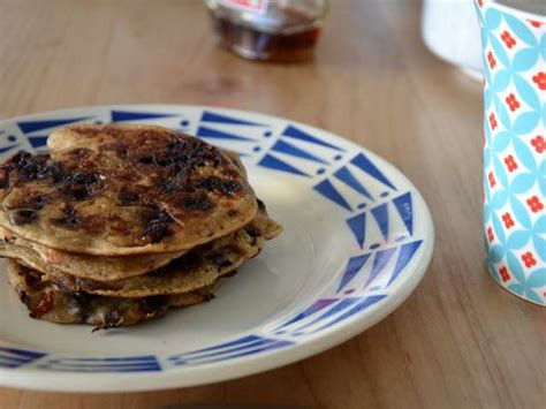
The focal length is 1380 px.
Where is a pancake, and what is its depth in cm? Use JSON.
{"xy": [177, 270], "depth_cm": 54.8}
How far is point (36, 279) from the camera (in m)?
0.553
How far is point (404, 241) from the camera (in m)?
0.581
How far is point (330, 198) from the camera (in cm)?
64.7
